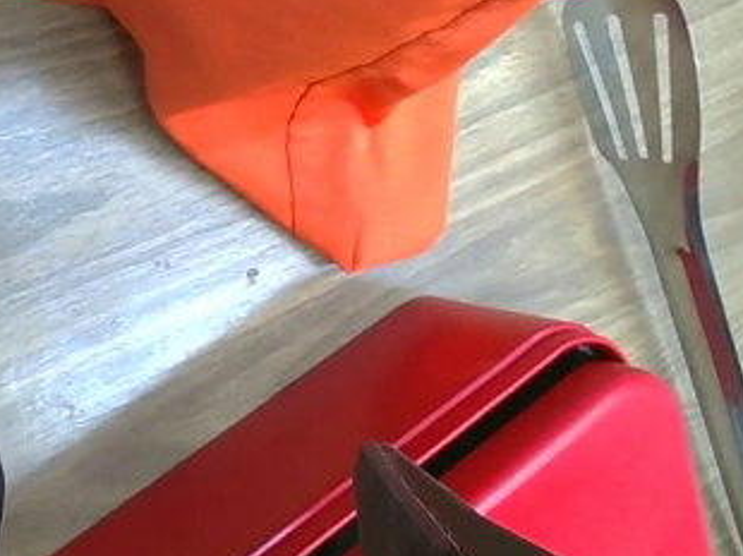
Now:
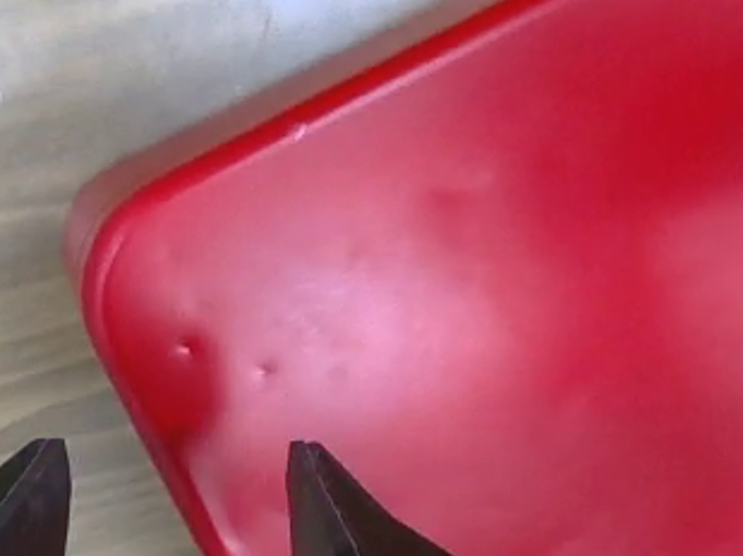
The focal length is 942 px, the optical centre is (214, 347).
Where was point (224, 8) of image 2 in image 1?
[28, 410]
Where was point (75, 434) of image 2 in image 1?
out of view
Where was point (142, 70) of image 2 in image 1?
out of view
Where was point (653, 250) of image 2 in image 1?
out of view
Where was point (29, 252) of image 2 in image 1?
out of view
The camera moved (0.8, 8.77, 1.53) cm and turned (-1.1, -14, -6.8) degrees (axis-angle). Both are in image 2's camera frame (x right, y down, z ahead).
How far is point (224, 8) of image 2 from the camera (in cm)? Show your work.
In image 1: (28, 410)
Lens distortion: small
Without the rotation = (28, 410) rotated by (1.1, 14, 6.8) degrees = (255, 382)
Parallax in y = 382 - 8 = 374 px
Pixels from centre = 382 - 347 = 35 px
Depth = (focal length * move down - pixels from centre * move ahead) / parallax = (942 * 8.77 - 35 * 1.53) / 374 = (8261.34 - 53.55) / 374 = 8207.79 / 374 = 21.9 cm
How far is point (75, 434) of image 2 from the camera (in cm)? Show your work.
In image 1: out of view, so can't triangulate
Depth by eye ~ 23.4 cm
